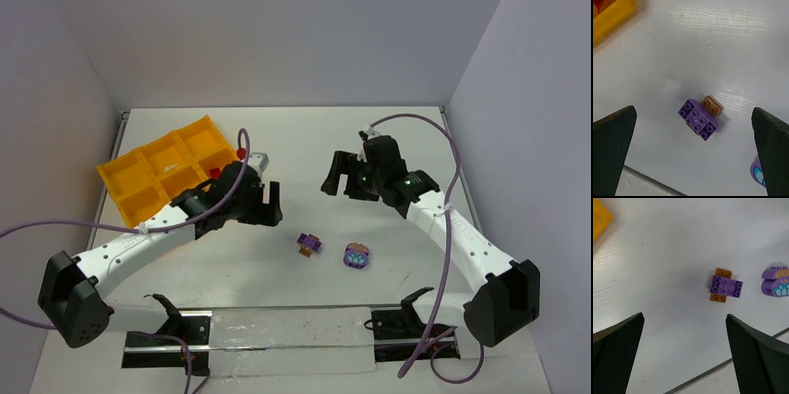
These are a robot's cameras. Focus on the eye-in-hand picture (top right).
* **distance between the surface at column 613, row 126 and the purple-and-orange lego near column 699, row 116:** 210 millimeters.
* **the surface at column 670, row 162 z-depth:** 404 millimeters.
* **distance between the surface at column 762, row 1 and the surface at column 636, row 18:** 223 millimeters.
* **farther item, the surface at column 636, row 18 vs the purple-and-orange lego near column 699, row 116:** The surface at column 636, row 18.
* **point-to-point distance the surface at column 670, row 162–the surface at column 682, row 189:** 56 millimeters.
